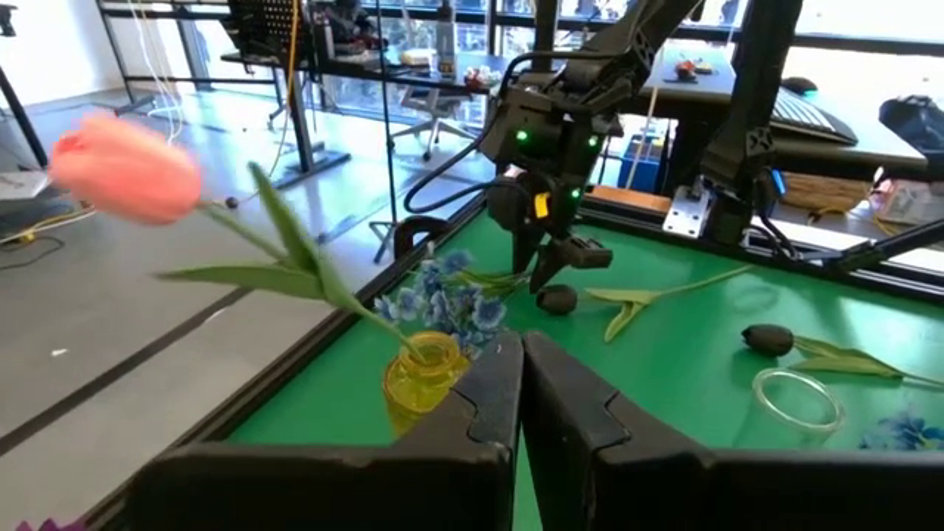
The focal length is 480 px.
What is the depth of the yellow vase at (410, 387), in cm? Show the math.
Real size ≈ 7.6 cm
Opposite edges: (388, 415), (451, 337)
Size in the image = sqrt((451 - 388)^2 + (415 - 337)^2) = 100 px
Distance = focal length * real size / size in the image = 480 * 7.6 / 100 = 36.5 cm
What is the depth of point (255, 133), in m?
3.583
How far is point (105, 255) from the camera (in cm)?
218.0
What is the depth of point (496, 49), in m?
3.392
